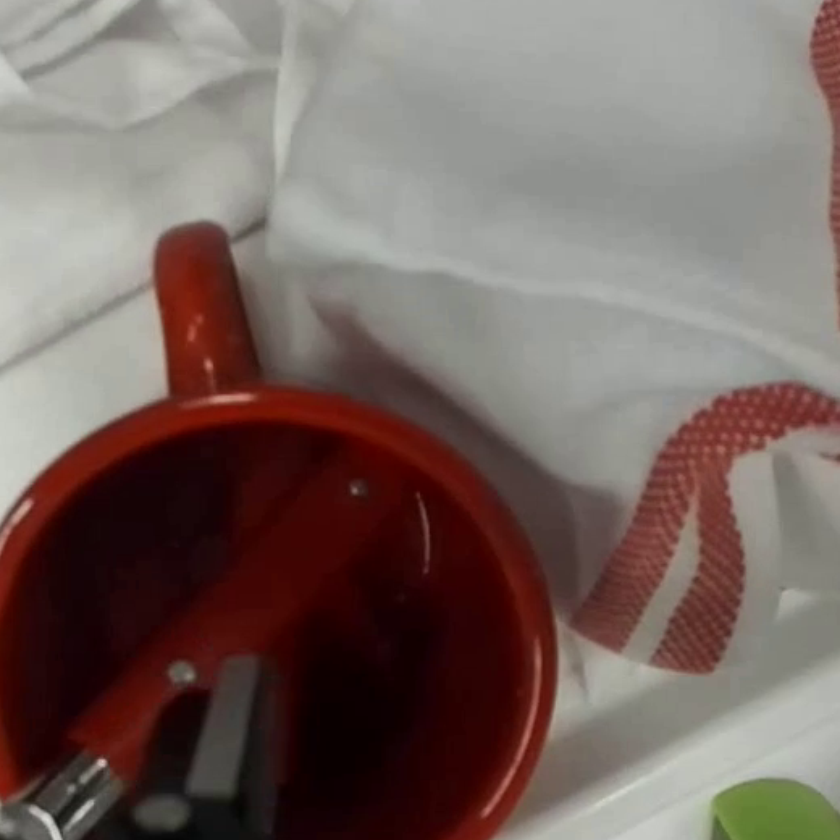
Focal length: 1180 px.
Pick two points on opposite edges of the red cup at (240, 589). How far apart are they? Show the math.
Physical size ≈ 8.7 cm
Opposite edges: (39, 476), (539, 758)
Size in pixels = √((539 - 39)² + (758 - 476)²) = 574 px
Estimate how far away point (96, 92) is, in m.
0.192
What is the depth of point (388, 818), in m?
0.206
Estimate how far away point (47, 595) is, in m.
0.195
